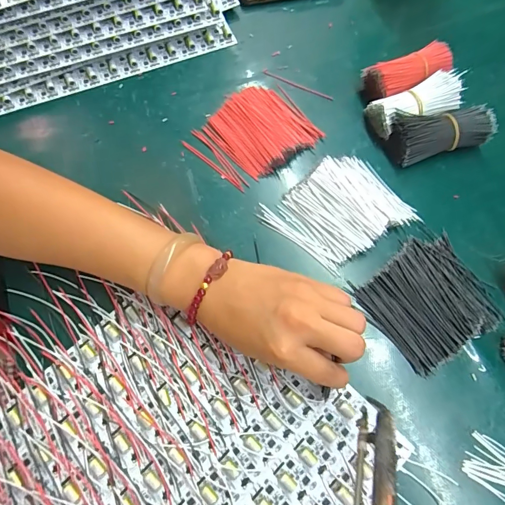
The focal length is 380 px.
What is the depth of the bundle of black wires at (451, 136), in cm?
37.0
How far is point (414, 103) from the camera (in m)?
0.361
